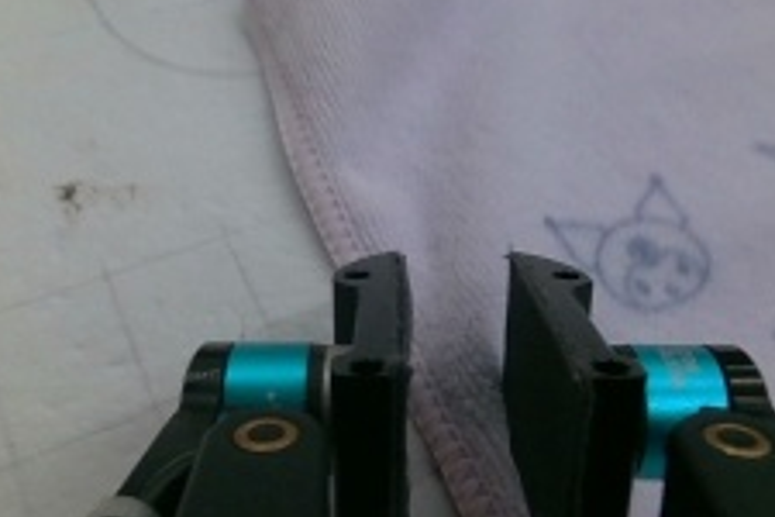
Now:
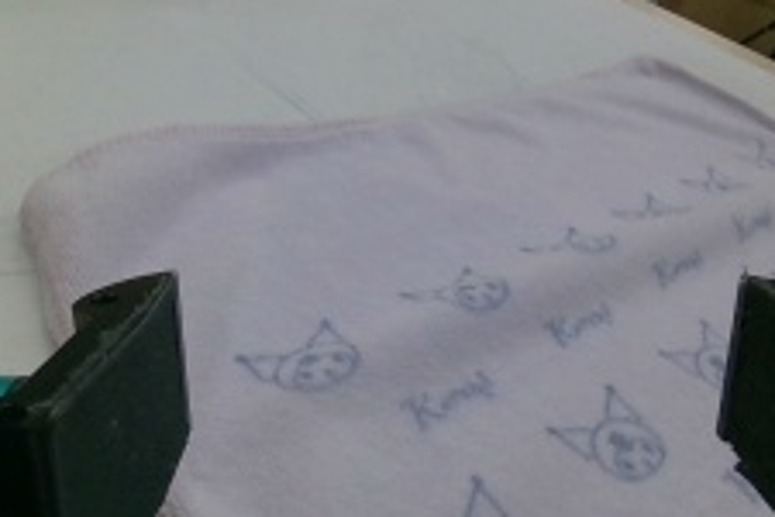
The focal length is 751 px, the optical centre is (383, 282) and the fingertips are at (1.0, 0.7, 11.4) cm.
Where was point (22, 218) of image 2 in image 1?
out of view
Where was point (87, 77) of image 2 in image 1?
out of view
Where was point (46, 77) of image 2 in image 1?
out of view
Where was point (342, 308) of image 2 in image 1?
[678, 158]
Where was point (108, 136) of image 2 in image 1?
out of view
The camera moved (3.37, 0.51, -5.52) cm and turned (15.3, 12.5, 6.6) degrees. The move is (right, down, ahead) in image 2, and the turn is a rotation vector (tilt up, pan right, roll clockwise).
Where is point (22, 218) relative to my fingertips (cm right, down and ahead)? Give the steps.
In image 1: out of view, so can't triangulate
Depth by eye: about 20.8 cm
Right of the camera = (x - centre x) * depth / focal length = (22 - 383) * 20.8 / 751 = -10.0 cm
Down from the camera = (y - centre y) * depth / focal length = (218 - 282) * 20.8 / 751 = -1.8 cm
Offset = (right, down, depth) - fingertips = (-10.0, -1.8, 20.8) - (1.0, 0.7, 11.4) = (-11.0, -2.5, 9.4) cm
If I closed now, would that point be between the fingertips? no
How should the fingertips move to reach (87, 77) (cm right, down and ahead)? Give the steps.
In image 1: out of view, so can't triangulate
Depth by eye: about 27.7 cm
Right of the camera = (x - centre x) * depth / focal length = (87 - 383) * 27.7 / 751 = -10.9 cm
Down from the camera = (y - centre y) * depth / focal length = (77 - 282) * 27.7 / 751 = -7.6 cm
Offset = (right, down, depth) - fingertips = (-10.9, -7.6, 27.7) - (1.0, 0.7, 11.4) = (-11.9, -8.3, 16.3) cm
If I closed now, would that point be between the fingertips? no
